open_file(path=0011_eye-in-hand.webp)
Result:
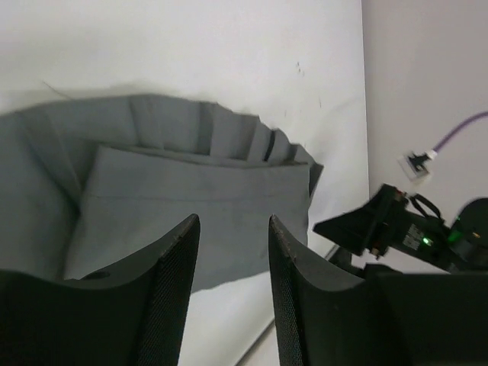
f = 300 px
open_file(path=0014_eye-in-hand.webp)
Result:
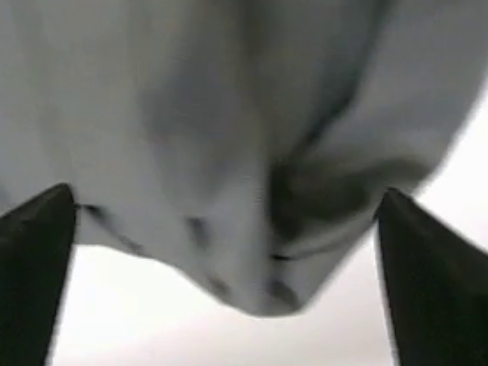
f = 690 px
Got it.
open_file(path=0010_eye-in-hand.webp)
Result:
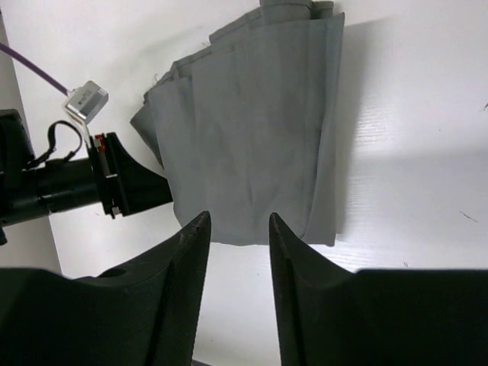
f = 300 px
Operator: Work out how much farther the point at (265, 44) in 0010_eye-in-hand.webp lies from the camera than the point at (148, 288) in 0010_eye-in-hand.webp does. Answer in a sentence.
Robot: Along the optical axis, the point at (265, 44) in 0010_eye-in-hand.webp lies beyond the point at (148, 288) in 0010_eye-in-hand.webp by 0.202m.
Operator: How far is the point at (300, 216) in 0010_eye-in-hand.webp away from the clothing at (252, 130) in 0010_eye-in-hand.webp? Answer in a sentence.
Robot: The distance from the point at (300, 216) in 0010_eye-in-hand.webp to the clothing at (252, 130) in 0010_eye-in-hand.webp is 0.098m.
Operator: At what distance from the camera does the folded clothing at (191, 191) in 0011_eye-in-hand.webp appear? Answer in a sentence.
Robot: The folded clothing at (191, 191) in 0011_eye-in-hand.webp has a depth from the camera of 0.339m.
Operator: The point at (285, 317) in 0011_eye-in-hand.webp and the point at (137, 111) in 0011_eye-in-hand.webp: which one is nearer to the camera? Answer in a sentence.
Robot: Weighing the point at (285, 317) in 0011_eye-in-hand.webp against the point at (137, 111) in 0011_eye-in-hand.webp for camera distance, the nearer is the point at (285, 317) in 0011_eye-in-hand.webp.
